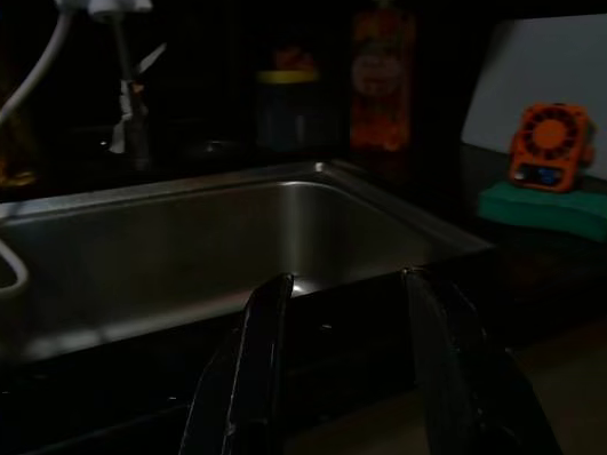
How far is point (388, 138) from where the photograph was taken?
2.217 feet

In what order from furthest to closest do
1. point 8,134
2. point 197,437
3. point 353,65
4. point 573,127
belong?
point 353,65 → point 8,134 → point 573,127 → point 197,437

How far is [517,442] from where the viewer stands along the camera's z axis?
61 mm

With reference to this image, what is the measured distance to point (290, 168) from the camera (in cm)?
69.9

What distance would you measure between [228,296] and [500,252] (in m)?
0.416

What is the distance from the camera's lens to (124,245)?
62.0 cm

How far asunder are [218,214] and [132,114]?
174 millimetres

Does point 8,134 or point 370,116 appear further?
point 370,116

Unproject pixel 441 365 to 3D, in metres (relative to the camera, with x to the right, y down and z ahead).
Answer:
(0.024, 0.024, 0.081)

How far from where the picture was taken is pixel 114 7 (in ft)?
1.433

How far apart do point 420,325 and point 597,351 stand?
0.402 m

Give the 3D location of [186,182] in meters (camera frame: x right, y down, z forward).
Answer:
(-0.163, -0.064, 0.646)

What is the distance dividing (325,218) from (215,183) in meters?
0.164

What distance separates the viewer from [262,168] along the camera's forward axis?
27.12 inches

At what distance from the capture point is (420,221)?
509mm

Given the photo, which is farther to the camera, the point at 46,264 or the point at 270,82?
the point at 270,82

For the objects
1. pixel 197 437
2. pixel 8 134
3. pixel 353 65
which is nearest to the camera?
pixel 197 437

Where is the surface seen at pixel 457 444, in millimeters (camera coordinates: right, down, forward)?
(24, 33, 70)

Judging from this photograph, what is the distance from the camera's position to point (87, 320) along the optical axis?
24.68 inches

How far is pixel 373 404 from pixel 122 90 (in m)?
0.522

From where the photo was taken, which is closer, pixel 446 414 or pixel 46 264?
pixel 446 414

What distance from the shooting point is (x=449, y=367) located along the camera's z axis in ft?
0.250

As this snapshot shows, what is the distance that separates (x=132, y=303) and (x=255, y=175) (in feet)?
0.817
